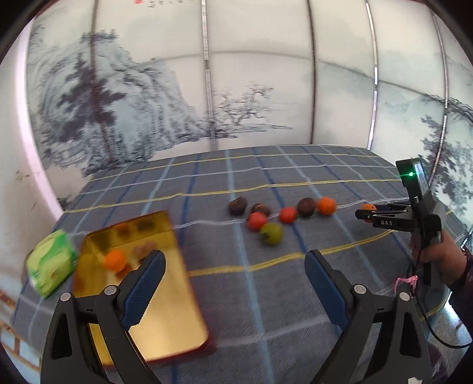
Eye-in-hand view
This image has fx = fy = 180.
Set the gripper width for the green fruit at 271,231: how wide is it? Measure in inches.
1.5in wide.
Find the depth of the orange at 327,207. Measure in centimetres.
Its depth is about 32.5cm.
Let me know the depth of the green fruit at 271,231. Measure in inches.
Maybe 10.9in.
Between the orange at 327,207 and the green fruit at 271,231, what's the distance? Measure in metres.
Around 0.138m, point to point.
